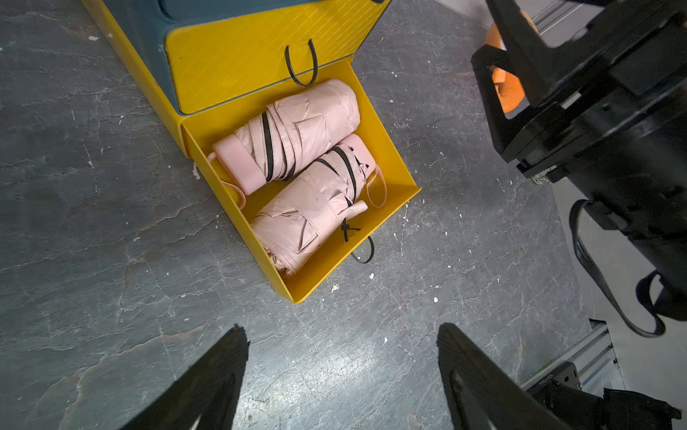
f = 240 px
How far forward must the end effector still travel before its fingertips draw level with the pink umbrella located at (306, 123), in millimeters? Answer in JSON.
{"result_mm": 196}

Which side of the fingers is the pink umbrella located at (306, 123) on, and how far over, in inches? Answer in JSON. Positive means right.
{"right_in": -1.5}

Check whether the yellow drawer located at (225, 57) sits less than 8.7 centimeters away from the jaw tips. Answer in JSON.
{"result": false}

